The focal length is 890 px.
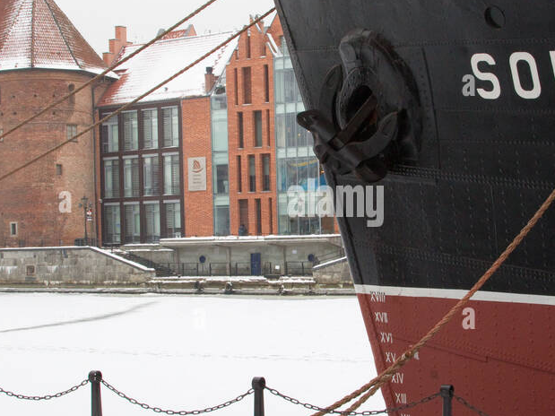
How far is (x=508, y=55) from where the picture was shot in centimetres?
567

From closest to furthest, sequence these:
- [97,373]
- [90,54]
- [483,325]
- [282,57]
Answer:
[483,325]
[97,373]
[282,57]
[90,54]

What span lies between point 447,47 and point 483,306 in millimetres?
1772

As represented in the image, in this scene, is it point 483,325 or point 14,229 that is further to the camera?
point 14,229

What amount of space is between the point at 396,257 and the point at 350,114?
1.13 meters

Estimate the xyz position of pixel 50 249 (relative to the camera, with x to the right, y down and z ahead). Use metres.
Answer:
(-10.72, 2.00, 43.18)

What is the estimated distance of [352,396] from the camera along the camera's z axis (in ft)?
18.0

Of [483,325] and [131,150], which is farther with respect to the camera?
[131,150]

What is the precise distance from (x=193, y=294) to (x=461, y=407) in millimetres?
30554

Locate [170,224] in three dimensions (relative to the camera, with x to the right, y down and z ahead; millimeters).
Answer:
(-5473, 873, 46645)

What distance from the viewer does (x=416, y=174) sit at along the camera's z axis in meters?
6.38

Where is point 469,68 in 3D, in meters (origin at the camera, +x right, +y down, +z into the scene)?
(1.27, -0.92, 5.88)

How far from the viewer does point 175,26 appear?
265 inches

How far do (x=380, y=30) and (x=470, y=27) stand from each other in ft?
2.49

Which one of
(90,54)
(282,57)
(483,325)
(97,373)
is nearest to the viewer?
(483,325)

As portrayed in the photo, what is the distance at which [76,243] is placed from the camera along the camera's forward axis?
4746 cm

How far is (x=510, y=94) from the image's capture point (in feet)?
18.7

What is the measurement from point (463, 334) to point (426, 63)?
1.91 meters

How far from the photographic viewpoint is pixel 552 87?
5.48 meters

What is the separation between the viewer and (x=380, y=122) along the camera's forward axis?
6313mm

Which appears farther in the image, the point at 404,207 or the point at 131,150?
the point at 131,150

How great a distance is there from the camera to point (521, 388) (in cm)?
592

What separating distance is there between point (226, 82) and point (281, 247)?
365 inches
